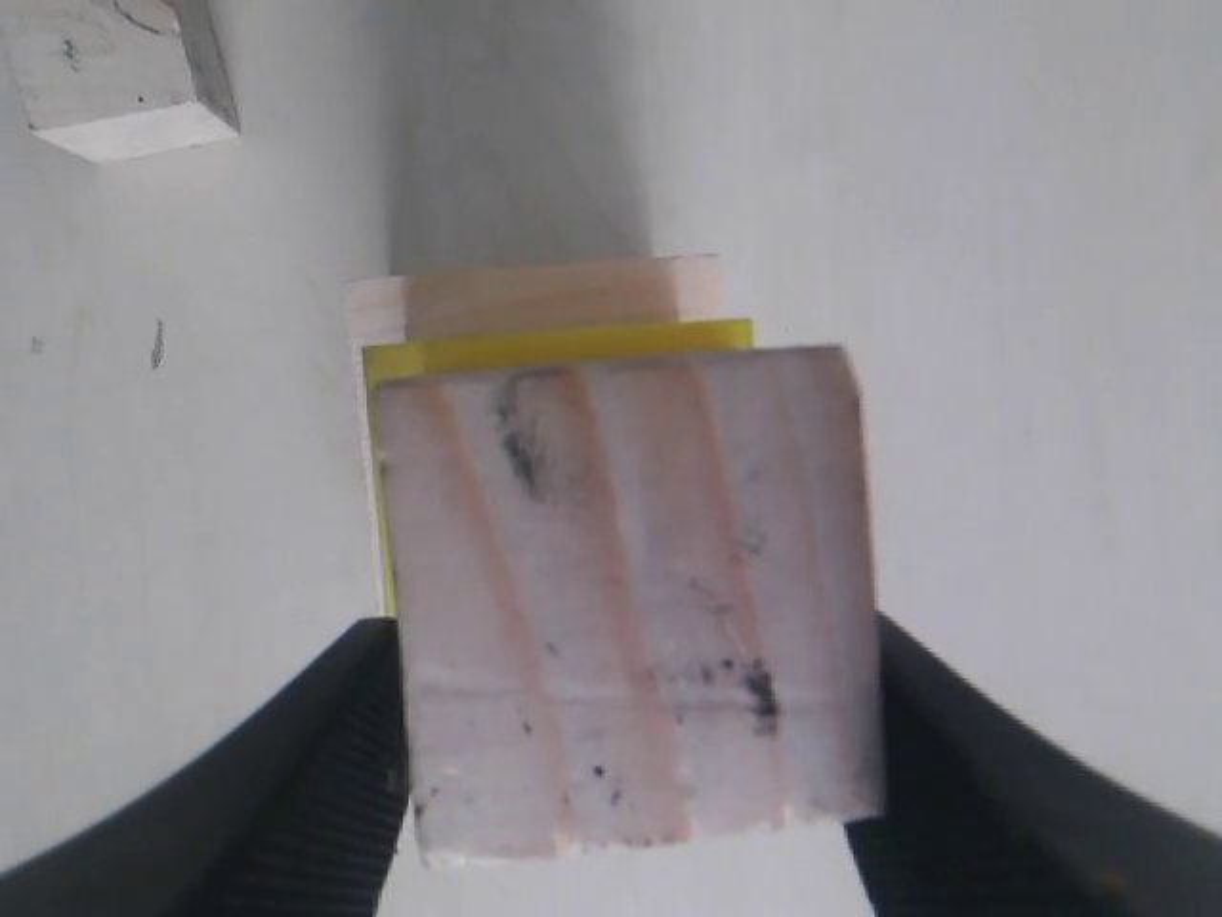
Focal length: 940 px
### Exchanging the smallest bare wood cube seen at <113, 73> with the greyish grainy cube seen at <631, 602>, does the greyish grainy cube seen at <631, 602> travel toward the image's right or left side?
left

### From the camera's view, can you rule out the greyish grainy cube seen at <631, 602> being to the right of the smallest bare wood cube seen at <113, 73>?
no

